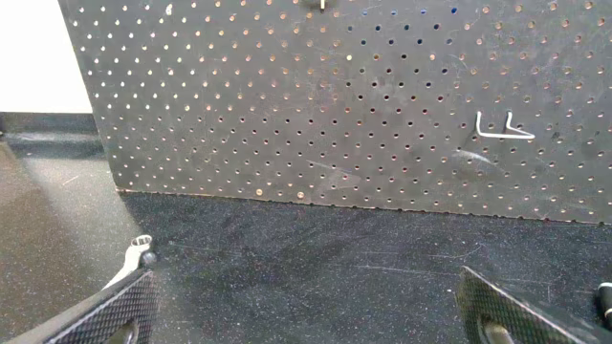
The gap between the jaw tips and the pegboard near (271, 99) is about 26 centimetres.
To bring the tool in line with the hook near (528, 137), nudge it right.
